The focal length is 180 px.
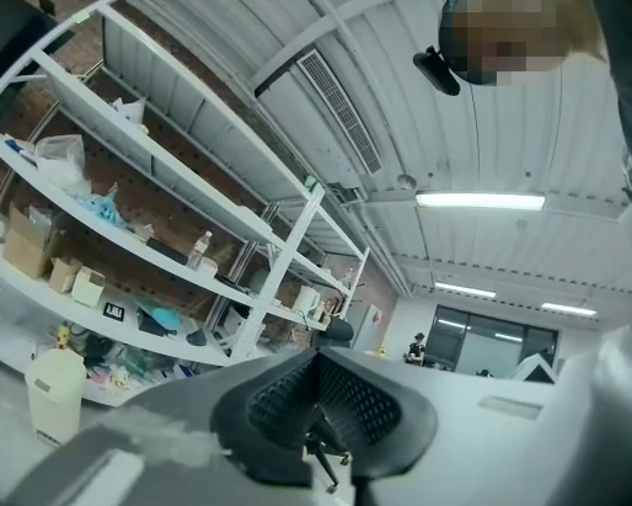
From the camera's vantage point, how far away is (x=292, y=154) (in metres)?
1.811

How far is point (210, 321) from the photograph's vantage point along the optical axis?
1.350 m

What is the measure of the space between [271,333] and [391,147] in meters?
2.302

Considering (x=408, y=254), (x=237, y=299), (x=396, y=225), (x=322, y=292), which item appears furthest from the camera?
(x=408, y=254)

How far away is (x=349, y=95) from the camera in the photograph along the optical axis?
132.0cm

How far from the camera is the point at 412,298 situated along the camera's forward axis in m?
4.546

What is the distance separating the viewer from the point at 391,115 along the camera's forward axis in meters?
1.204

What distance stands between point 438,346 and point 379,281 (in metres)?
2.294

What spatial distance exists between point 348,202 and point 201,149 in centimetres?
160.5

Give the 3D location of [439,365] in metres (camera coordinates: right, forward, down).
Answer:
(2.881, 3.494, 2.592)

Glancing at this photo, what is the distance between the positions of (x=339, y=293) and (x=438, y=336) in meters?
3.373

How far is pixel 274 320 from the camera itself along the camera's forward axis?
192.8 centimetres

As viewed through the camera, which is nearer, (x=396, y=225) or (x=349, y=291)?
(x=349, y=291)

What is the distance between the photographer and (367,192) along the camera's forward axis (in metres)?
2.301

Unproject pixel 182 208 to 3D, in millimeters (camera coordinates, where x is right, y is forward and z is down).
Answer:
(-1003, 1194, -336)

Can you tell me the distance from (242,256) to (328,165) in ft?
4.081

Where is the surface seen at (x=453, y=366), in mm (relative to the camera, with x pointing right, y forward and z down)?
(3158, 3332, 2588)

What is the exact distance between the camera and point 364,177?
7.108 feet

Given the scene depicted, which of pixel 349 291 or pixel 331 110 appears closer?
pixel 331 110

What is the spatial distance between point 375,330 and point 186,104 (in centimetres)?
312.0

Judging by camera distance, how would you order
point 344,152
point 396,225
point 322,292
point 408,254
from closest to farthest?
1. point 344,152
2. point 322,292
3. point 396,225
4. point 408,254

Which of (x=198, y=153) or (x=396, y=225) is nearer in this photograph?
(x=198, y=153)

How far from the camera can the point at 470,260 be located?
2.566m
